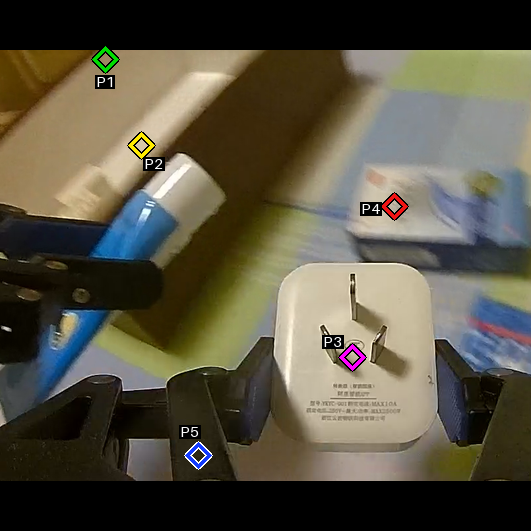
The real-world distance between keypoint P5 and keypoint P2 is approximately 0.517 metres.
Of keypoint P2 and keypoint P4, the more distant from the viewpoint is keypoint P2.
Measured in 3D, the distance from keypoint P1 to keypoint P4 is 0.382 metres.
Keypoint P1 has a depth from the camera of 0.509 metres.
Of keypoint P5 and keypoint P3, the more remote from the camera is keypoint P3.
